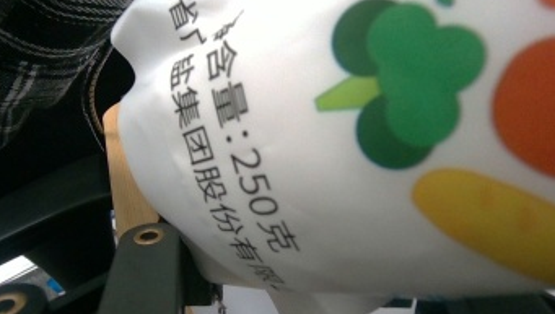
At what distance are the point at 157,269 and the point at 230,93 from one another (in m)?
0.04

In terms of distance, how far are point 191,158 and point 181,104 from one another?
1.0 centimetres

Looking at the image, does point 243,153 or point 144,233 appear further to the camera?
point 144,233

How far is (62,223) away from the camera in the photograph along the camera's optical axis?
330 mm

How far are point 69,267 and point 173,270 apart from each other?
0.38 meters

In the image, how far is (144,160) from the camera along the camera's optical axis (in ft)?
0.25

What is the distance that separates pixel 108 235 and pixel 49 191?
7.7cm

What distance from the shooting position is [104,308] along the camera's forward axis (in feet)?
0.19

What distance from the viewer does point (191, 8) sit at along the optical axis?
6.5cm

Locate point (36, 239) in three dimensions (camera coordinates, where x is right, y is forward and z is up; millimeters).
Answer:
(-236, 328, -81)

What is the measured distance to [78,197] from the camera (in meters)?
0.34

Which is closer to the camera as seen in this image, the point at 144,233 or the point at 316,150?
the point at 316,150

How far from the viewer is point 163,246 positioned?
2.99 inches

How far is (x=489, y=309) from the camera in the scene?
6.3 cm

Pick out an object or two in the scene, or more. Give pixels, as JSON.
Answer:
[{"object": "bulging bag", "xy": [362, 126]}]

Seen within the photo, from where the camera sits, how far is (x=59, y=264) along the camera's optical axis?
0.37 metres

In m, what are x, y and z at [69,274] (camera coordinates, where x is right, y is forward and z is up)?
(-0.235, 0.380, -0.132)
